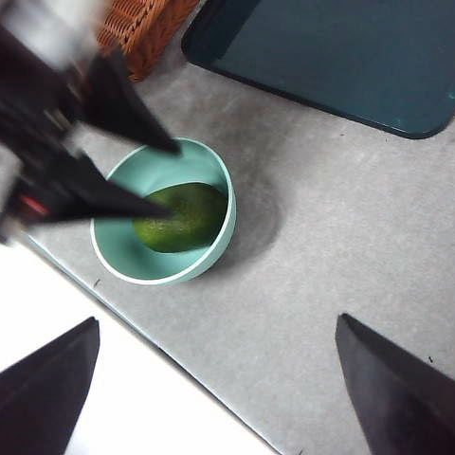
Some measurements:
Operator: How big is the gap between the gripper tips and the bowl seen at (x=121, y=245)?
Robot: approx. 9.5 in
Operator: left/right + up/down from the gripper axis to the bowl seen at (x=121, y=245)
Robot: left 3.1 in / down 2.7 in
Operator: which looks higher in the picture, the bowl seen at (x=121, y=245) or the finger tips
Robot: the bowl seen at (x=121, y=245)
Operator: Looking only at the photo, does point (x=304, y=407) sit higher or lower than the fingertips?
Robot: lower
